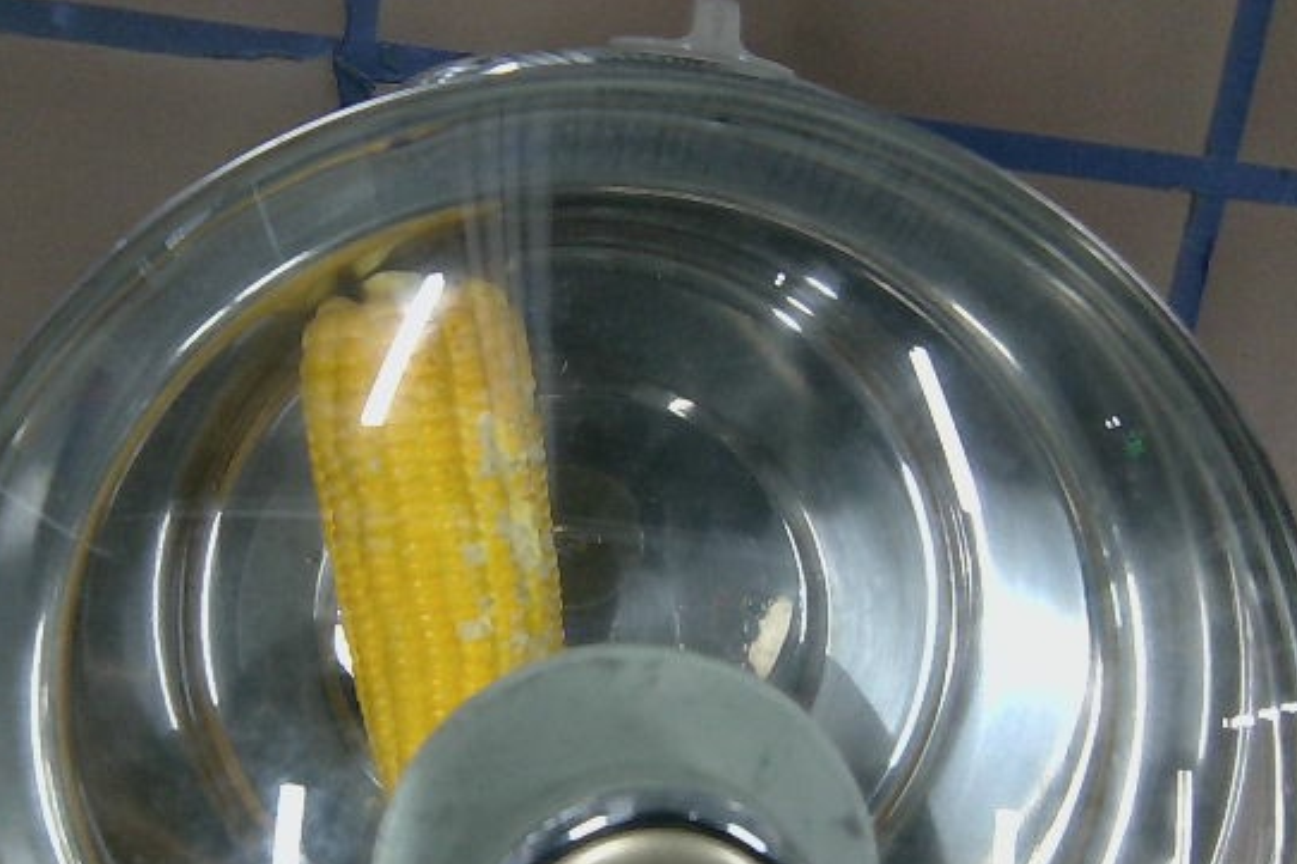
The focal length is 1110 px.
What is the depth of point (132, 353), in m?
0.190
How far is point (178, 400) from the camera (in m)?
0.205
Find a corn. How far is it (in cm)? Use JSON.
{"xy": [422, 424], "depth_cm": 22.3}
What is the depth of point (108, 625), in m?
0.221
